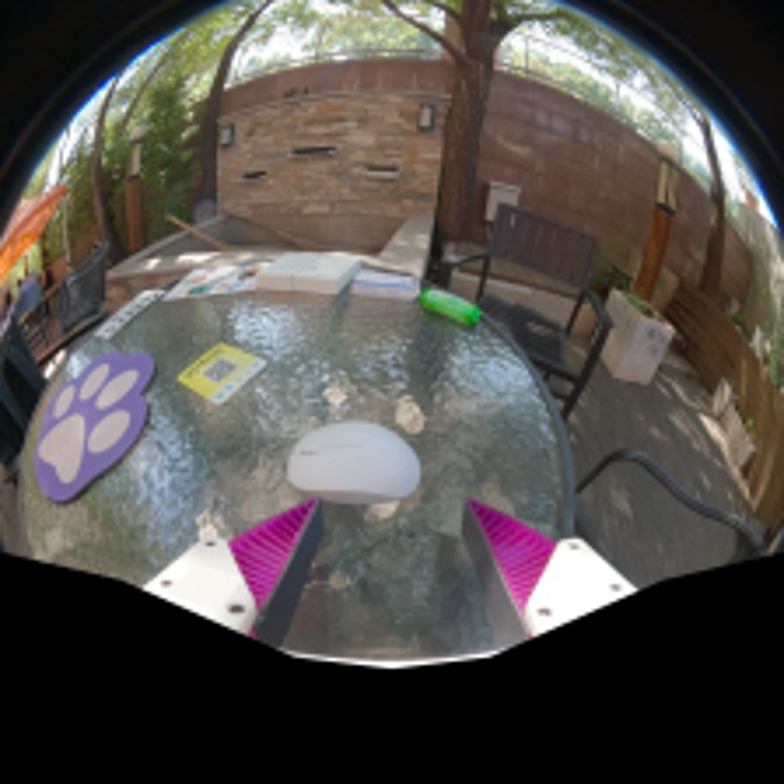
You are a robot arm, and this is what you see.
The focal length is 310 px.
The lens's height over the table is 207 millimeters.
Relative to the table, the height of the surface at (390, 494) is 23 millimeters.
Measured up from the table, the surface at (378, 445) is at 36 millimeters.
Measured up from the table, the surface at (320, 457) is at 31 millimeters.
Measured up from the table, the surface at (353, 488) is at 29 millimeters.
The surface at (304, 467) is 28 millimeters above the table.
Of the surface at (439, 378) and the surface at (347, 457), the surface at (439, 378) is lower.
